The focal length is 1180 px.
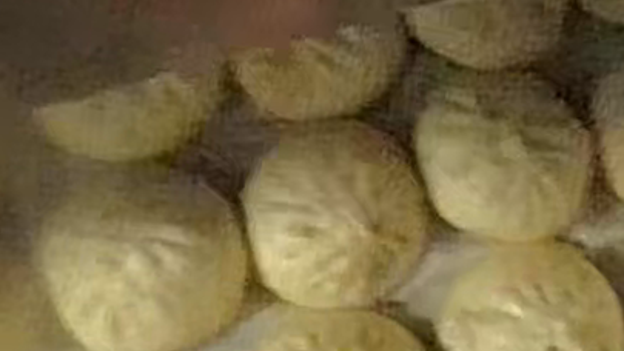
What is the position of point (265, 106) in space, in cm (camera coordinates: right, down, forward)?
(-2.0, -3.0, 51.7)

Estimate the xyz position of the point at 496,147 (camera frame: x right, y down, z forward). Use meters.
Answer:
(0.081, -0.012, 0.508)

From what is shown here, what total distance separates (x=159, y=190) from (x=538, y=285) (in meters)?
0.167

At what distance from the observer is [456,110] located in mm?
515

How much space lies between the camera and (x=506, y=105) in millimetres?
520

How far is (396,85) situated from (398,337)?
0.371 feet

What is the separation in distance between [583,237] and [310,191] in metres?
0.127

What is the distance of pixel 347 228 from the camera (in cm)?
49.4

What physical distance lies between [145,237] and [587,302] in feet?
0.627

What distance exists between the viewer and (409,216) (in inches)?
20.26

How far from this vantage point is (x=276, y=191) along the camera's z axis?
510 mm

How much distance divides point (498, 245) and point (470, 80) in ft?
0.250

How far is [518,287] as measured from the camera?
502 millimetres

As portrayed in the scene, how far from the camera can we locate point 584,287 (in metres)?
0.508

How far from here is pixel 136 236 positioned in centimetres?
49.6

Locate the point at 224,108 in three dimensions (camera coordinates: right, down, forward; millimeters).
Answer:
(-38, -29, 520)

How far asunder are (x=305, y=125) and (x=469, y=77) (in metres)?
0.079

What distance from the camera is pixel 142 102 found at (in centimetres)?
51.0
